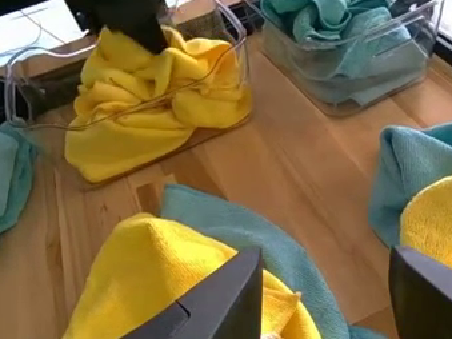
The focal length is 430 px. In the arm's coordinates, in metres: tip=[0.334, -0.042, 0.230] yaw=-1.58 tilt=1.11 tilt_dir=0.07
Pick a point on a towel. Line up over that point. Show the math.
Towel: pixel (156, 83)
Spot straight below the gripper: below the image
Gap right in the image ≈ -0.182 m
Gap up in the image ≈ 0.340 m
Image right, in the arm's axes = (cos(yaw), sin(yaw)) = (cos(-1.58), sin(-1.58)) = (-0.009, -1.000)
Image up, in the arm's axes = (-sin(yaw), cos(yaw)) = (1.000, -0.009)
Move = gap right · image right + gap up · image up = -0.182 · (-0.009, -1.000) + 0.340 · (1.000, -0.009) = (0.342, 0.179) m
Goal = tip + move = (0.334, -0.042) + (0.342, 0.179) = (0.676, 0.137) m
Length of the move = √(0.342² + 0.179²) = 0.386 m
Lined up already (within 0.02 m)? 0.386 ≥ 0.02, so no
